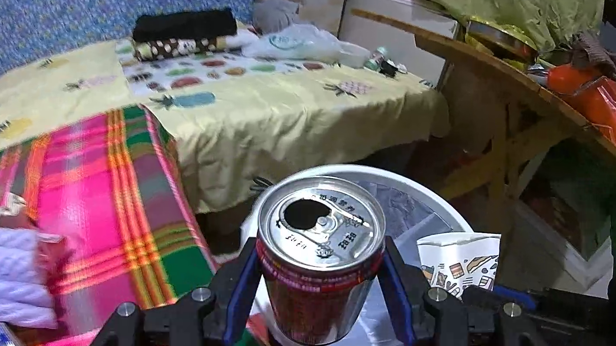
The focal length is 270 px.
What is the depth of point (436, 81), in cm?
101.9
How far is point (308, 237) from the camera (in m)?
0.095
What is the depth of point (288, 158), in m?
0.628
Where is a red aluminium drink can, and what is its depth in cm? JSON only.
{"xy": [320, 228], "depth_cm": 9.9}
